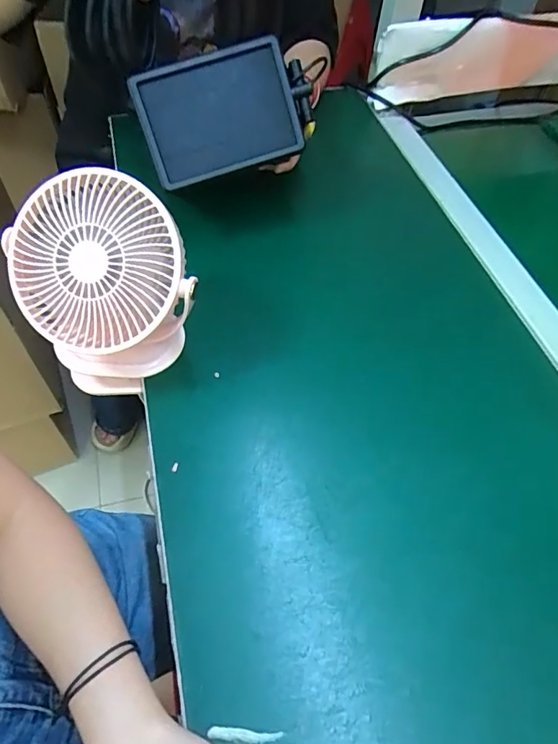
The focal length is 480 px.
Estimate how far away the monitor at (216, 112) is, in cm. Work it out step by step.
Opposite edges: (144, 137), (292, 93)
Physical size ≈ 16.8 cm
Size in the image = √((292 - 144)² + (137 - 93)²) = 154 px
Distance = focal length × physical size / size in the image = 480 × 16.8 / 154 = 52.4 cm
